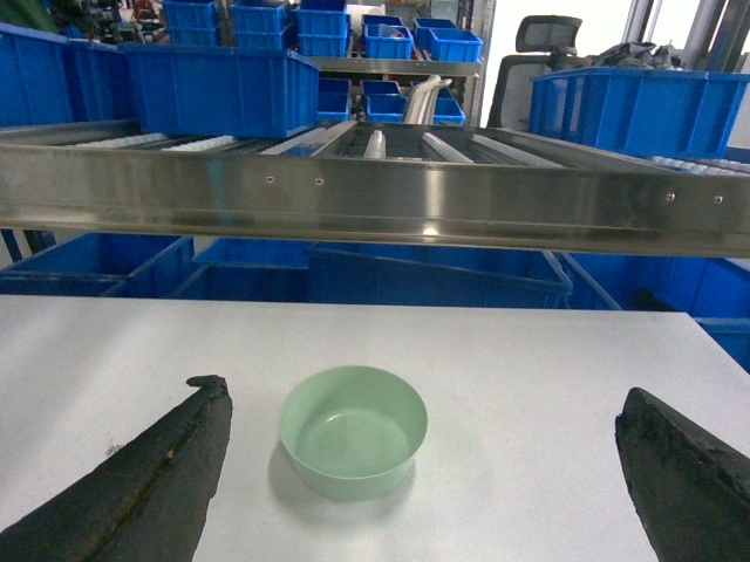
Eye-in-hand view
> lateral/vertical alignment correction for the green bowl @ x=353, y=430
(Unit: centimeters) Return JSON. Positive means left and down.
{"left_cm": 4.0, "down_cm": 25.0}
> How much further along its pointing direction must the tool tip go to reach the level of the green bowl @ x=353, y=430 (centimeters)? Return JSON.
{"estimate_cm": 22.5}
